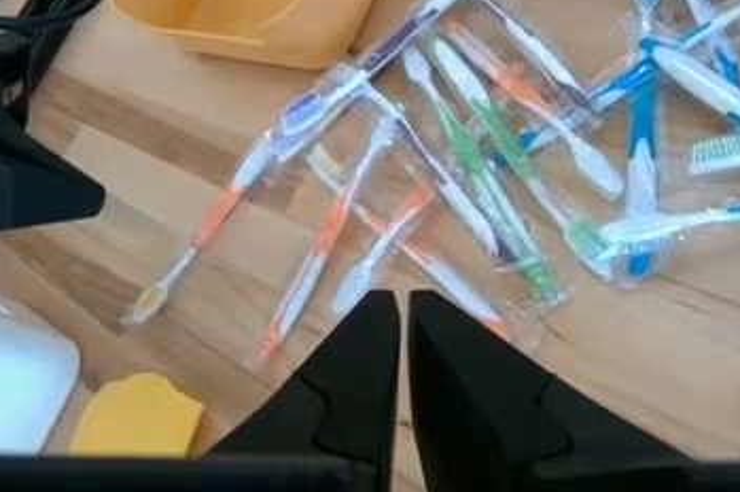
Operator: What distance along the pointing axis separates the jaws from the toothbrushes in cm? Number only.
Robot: 23.9
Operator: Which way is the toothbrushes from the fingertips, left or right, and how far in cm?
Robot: right: 12.3
